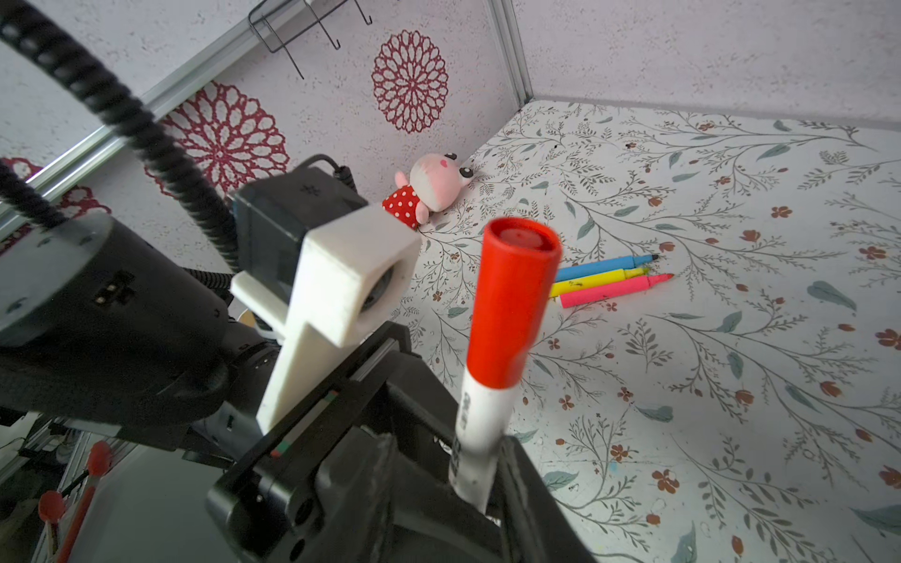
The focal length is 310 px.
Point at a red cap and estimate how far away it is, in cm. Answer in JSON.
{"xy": [492, 348], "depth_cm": 7.3}
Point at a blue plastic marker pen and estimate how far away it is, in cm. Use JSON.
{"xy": [627, 262], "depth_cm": 36.7}
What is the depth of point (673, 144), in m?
0.454
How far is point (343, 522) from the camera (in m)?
0.063
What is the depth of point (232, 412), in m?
0.141
